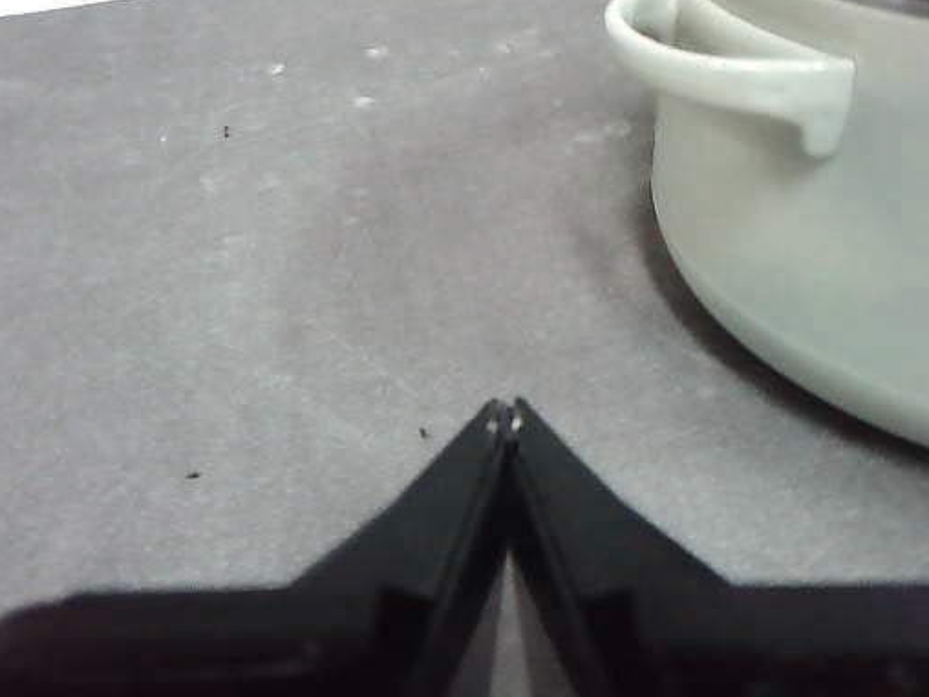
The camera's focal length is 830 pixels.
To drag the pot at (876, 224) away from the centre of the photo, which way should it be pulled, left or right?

Right

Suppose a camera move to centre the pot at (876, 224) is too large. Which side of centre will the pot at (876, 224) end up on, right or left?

Left

